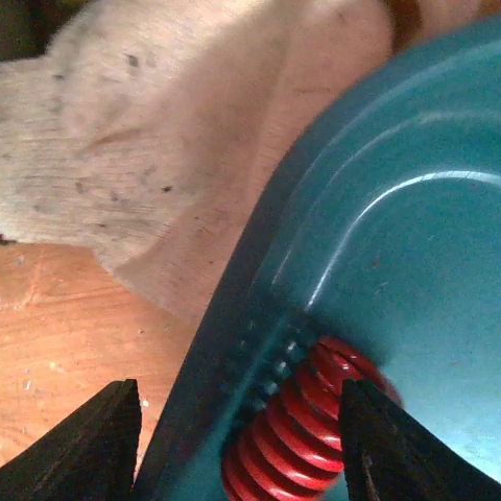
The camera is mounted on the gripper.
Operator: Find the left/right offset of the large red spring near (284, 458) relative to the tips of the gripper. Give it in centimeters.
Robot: 1.1 right
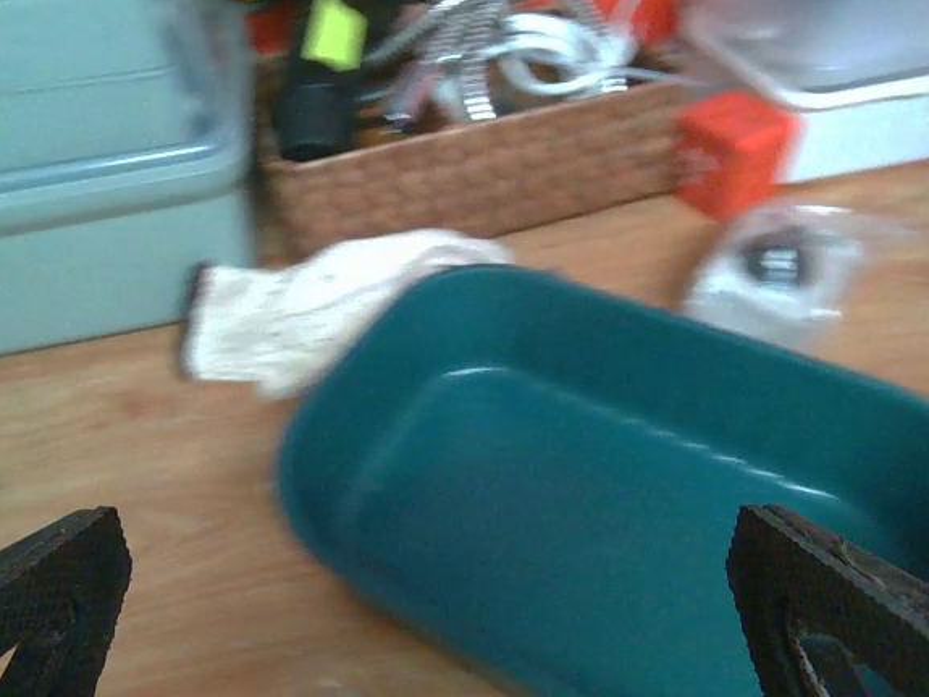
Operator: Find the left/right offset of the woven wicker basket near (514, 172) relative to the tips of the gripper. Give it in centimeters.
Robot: 5.1 right
